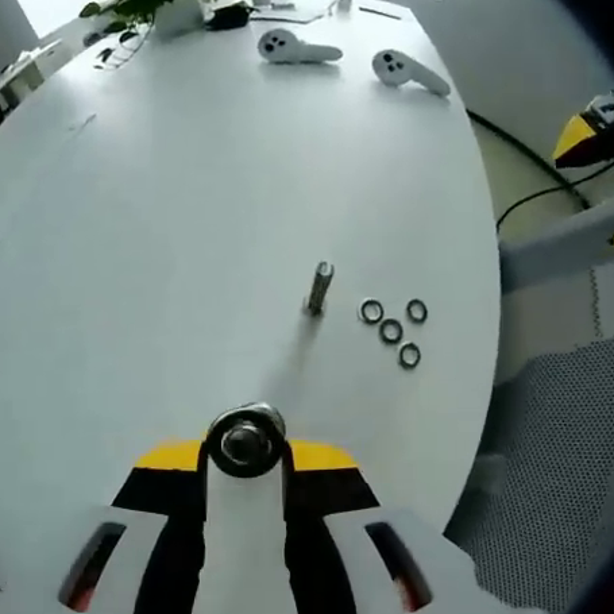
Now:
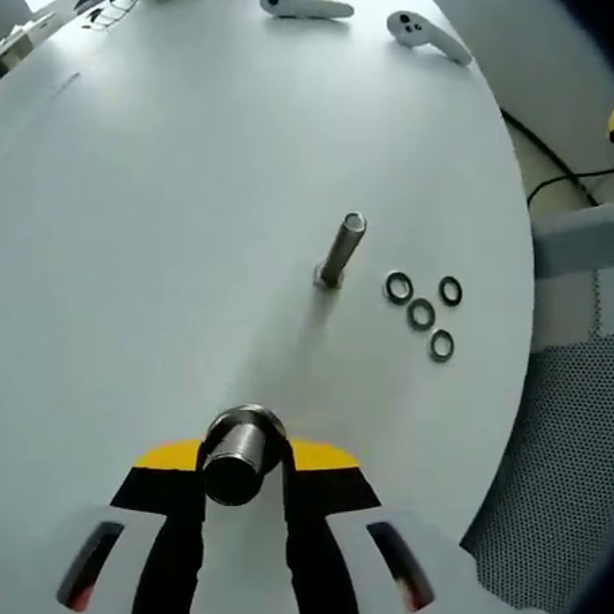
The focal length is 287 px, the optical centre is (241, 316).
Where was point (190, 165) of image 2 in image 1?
[200, 216]
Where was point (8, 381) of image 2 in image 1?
[43, 398]
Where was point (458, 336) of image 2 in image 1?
[424, 348]
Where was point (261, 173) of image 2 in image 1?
[258, 223]
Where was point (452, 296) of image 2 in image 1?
[418, 315]
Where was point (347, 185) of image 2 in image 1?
[328, 229]
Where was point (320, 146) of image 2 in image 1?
[306, 195]
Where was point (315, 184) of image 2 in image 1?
[302, 230]
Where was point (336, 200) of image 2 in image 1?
[319, 243]
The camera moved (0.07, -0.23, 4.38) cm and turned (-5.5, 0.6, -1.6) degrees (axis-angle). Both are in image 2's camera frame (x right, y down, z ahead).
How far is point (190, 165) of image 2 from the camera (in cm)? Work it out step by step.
Match in image 1: (200, 216)
Lens distortion: too large to triangulate
Depth by eye ≈ 18.1 cm
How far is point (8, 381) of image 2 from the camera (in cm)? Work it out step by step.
Match in image 1: (43, 398)
Lens distortion: too large to triangulate
Depth by eye ≈ 16.6 cm
